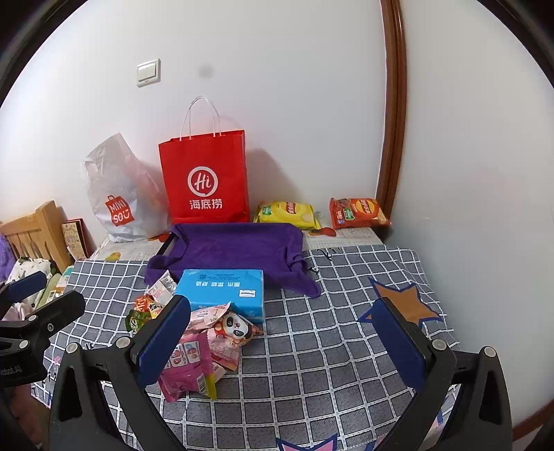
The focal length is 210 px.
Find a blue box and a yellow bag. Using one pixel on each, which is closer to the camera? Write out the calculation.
Blue box: pixel (204, 287), depth ~ 33.8 cm
Yellow bag: pixel (298, 215), depth ~ 61.8 cm
Depths: 33.8 < 61.8
Closer: blue box
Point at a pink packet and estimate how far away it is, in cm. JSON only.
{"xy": [189, 368], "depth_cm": 20.7}
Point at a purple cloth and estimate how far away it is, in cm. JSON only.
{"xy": [270, 248], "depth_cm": 53.0}
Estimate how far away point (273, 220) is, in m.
0.597
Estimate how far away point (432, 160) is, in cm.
45.3
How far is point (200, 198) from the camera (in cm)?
54.6
